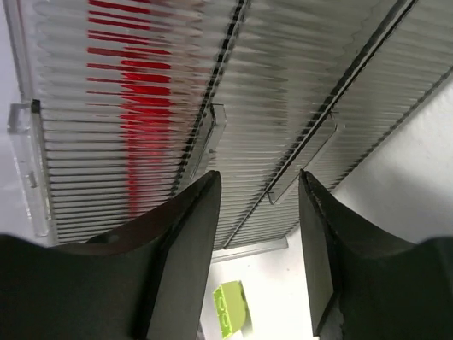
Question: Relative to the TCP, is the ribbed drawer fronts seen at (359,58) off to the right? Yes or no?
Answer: Yes.

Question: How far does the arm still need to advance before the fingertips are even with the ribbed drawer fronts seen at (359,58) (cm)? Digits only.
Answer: 1.9

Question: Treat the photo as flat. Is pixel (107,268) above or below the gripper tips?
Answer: Below.

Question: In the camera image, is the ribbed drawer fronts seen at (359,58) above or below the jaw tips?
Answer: Above.

